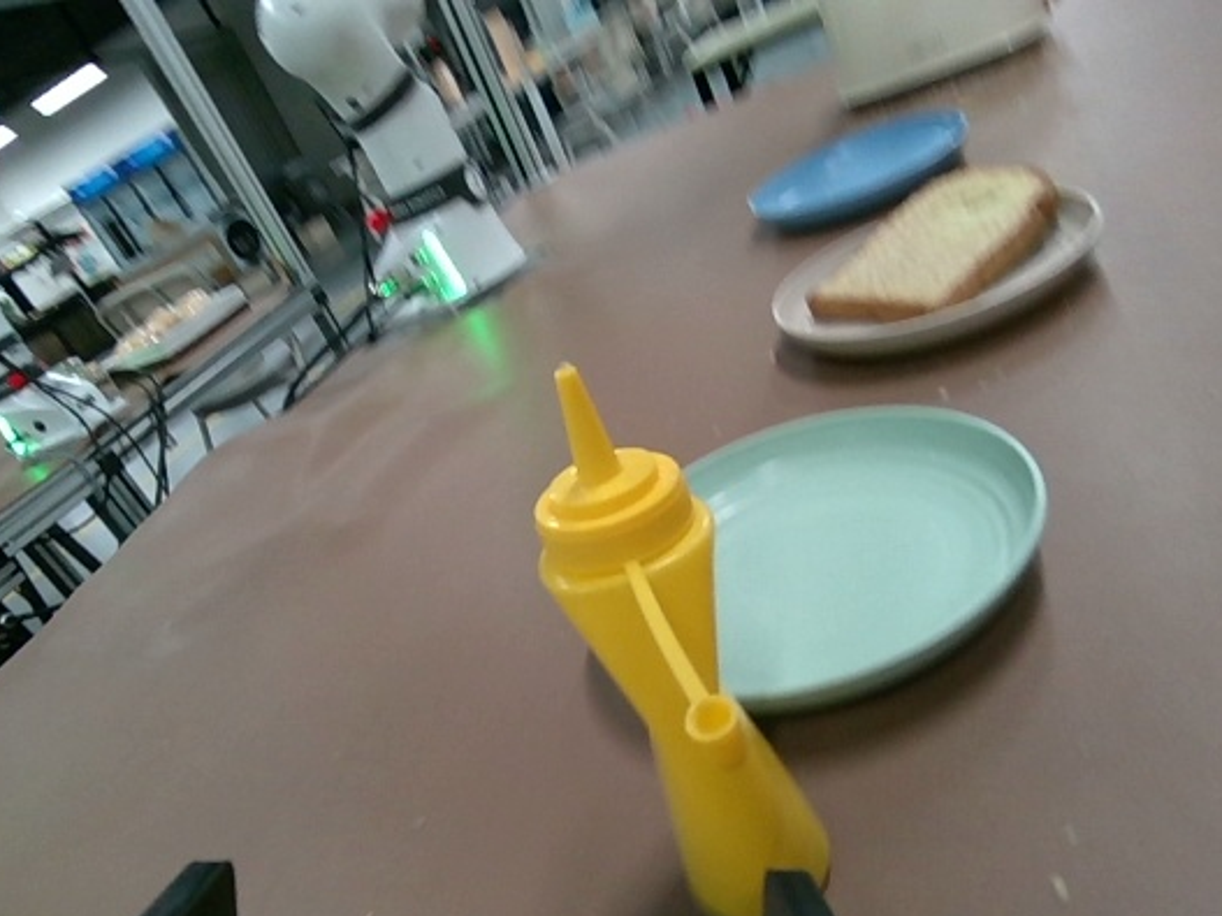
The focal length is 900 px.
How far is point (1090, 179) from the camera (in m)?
0.631
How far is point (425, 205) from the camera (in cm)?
110.4
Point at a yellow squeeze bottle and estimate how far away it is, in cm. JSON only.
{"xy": [620, 520], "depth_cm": 20.6}
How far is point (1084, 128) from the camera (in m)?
0.726
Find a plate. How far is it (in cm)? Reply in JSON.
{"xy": [877, 527], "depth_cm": 40.3}
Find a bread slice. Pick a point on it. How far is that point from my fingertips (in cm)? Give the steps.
Where the fingertips would meet: at (508, 887), depth ≈ 16.4 cm
Bread slice: at (944, 244), depth ≈ 57.2 cm
Ahead = object depth - fingertip depth = 57.2 - 16.4 = 40.8 cm
Right of the fingertips ≈ 25.3 cm
Down from the fingertips ≈ -26.3 cm
Straight-line distance = √(ahead² + right² + down²) = √(40.8² + 25.3² + (-26.3)²) = 54.7 cm
